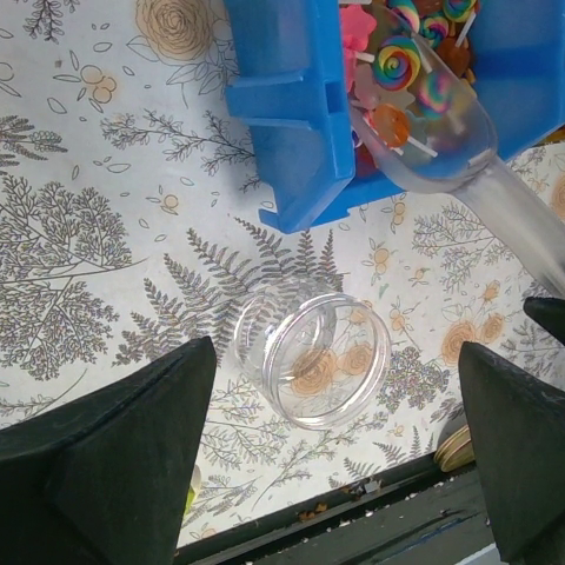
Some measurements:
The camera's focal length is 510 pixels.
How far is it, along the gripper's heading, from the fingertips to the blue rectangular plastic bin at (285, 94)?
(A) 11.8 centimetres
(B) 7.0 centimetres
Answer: (A)
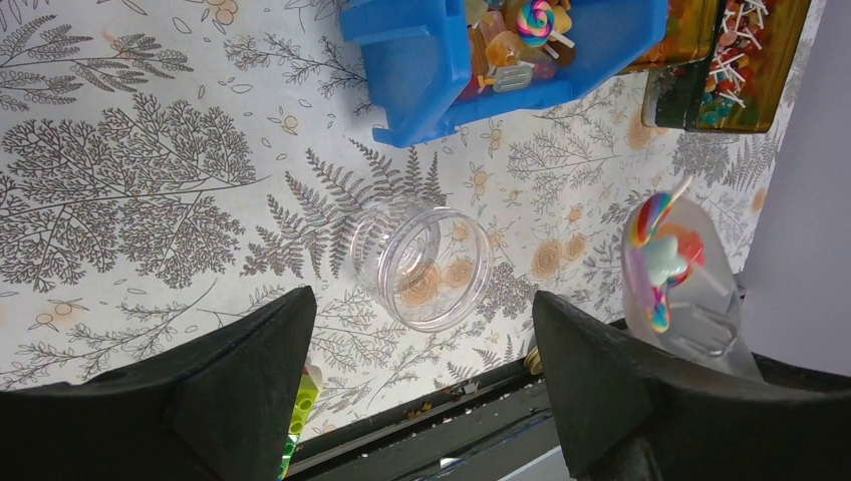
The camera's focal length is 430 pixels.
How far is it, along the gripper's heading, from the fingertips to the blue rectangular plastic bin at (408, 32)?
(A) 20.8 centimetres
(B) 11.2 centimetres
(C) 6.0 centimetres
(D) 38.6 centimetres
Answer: (B)
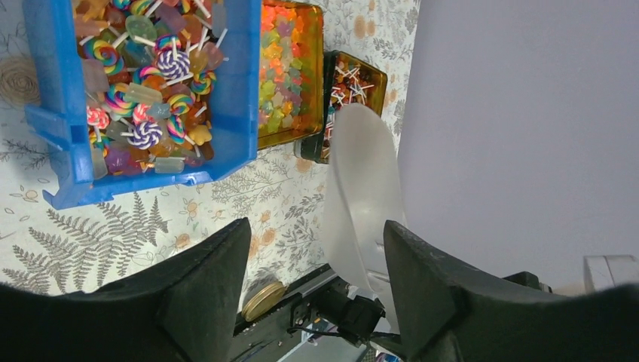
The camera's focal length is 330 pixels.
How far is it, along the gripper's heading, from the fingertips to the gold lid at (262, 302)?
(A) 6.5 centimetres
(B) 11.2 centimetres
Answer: (B)
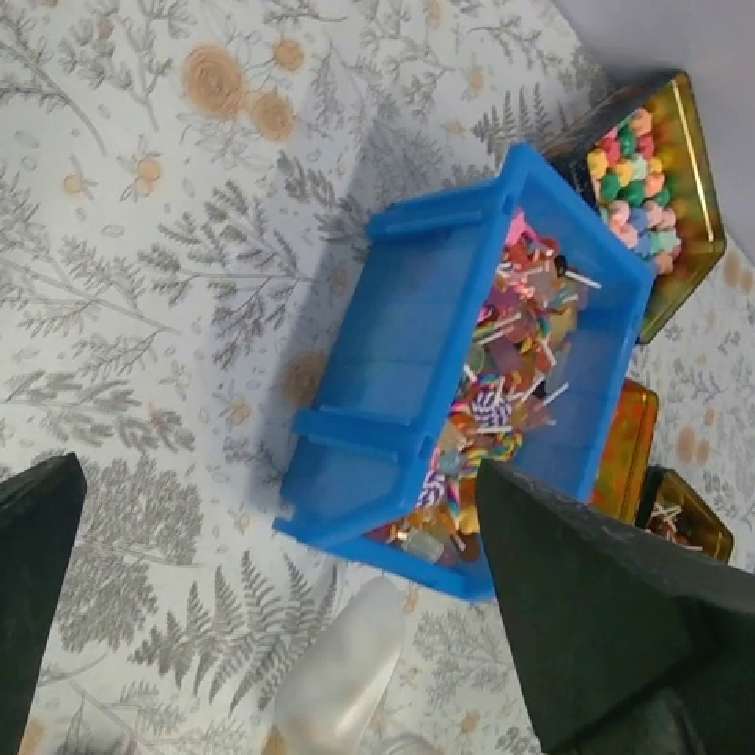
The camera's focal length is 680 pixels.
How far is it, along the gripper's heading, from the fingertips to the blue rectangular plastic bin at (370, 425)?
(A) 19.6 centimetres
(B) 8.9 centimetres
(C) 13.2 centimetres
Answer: (C)
